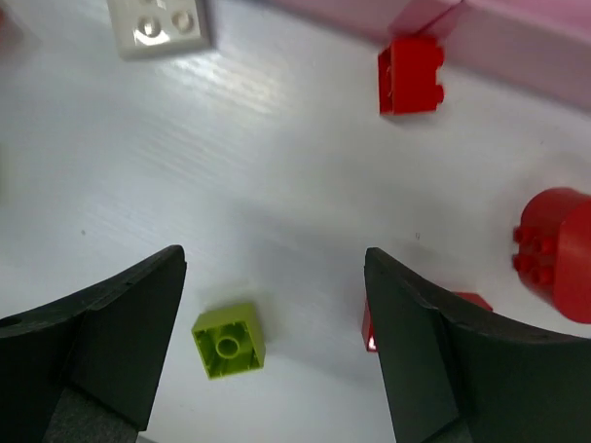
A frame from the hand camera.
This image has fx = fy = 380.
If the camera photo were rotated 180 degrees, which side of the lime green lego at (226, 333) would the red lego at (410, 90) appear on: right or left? Left.
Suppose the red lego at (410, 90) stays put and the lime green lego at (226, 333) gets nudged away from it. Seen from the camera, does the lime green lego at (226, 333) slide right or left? Left.
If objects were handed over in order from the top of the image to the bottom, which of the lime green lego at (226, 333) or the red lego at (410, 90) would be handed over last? The lime green lego.
